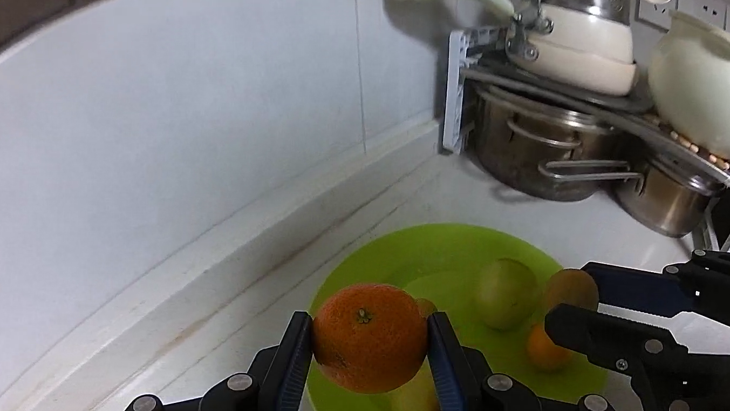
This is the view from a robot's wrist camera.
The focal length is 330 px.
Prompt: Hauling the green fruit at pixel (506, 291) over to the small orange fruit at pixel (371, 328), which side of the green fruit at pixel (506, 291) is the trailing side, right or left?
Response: right

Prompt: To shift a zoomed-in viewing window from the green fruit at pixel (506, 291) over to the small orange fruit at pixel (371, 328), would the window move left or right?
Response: left

